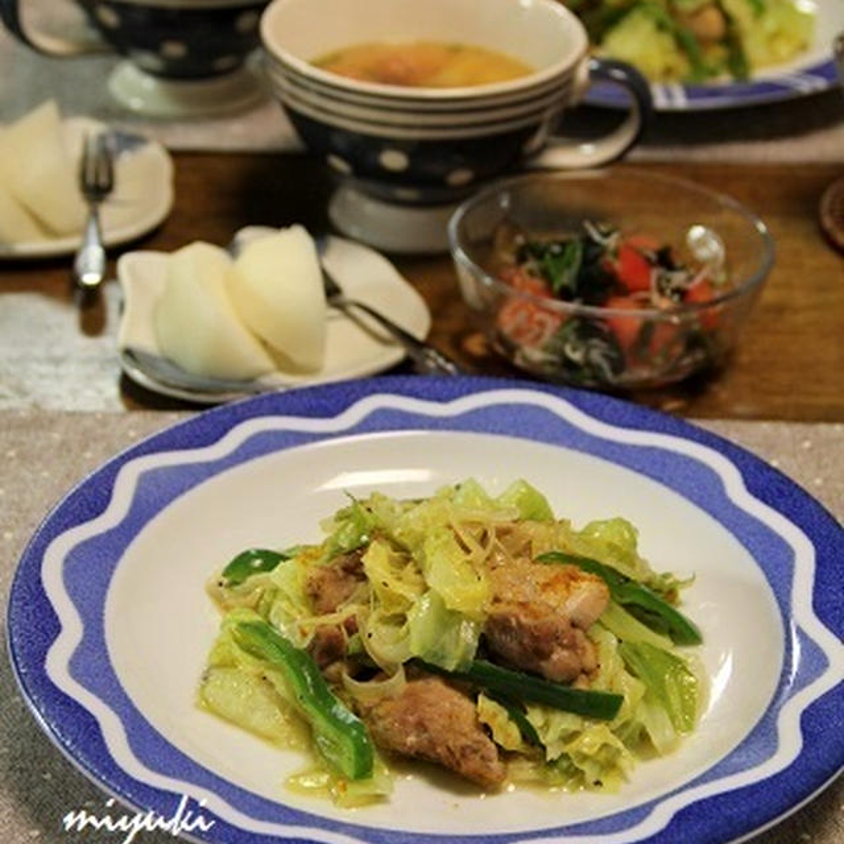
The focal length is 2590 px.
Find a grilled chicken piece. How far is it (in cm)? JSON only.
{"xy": [435, 729], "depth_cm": 76.0}
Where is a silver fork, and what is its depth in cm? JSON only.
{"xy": [94, 197], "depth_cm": 109.2}
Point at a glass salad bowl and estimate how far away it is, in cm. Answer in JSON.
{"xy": [609, 273], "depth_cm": 101.6}
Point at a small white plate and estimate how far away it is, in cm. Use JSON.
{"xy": [342, 330], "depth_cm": 100.9}
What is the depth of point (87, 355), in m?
1.01
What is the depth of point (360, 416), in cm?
90.5
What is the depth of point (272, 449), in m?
0.89
